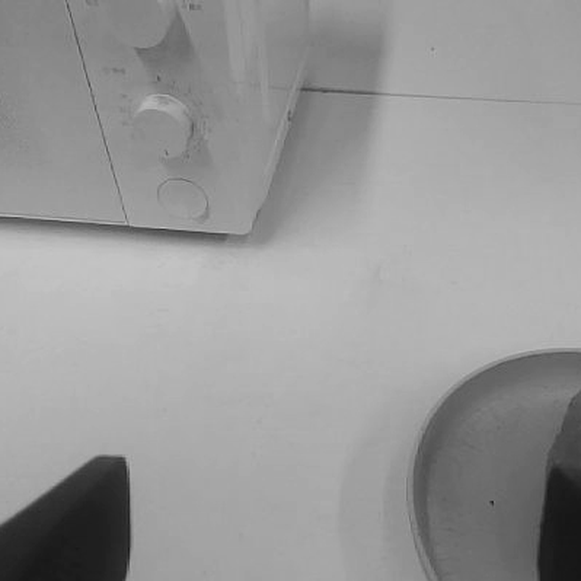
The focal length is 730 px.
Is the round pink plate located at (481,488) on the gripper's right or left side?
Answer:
Right.
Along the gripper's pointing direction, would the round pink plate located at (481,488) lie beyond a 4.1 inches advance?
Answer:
Yes.
